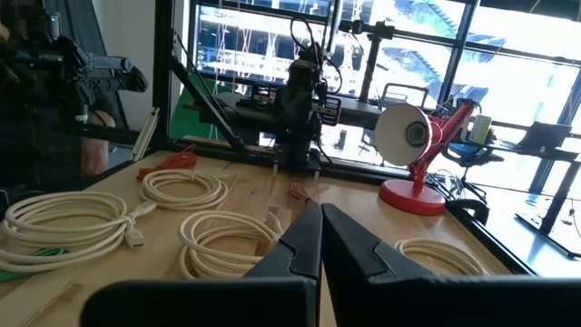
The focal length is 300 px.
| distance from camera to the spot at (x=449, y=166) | 329.6 centimetres |
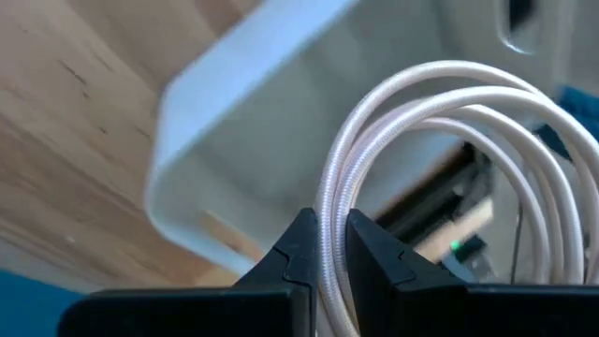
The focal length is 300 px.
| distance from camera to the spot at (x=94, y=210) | 18.5 centimetres |
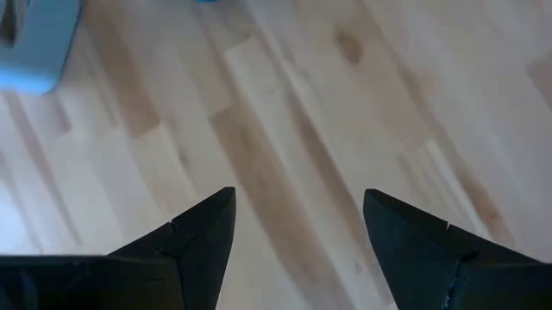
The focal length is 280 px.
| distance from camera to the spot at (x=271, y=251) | 26.7 centimetres |
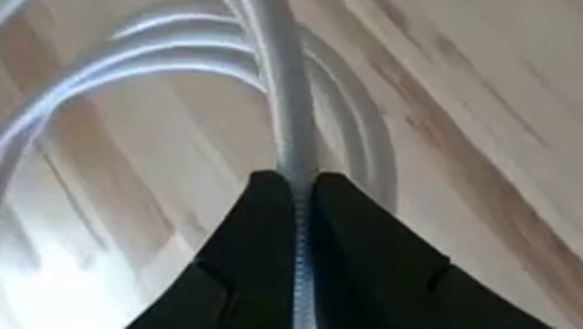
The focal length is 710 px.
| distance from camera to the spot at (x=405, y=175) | 26.5 centimetres |
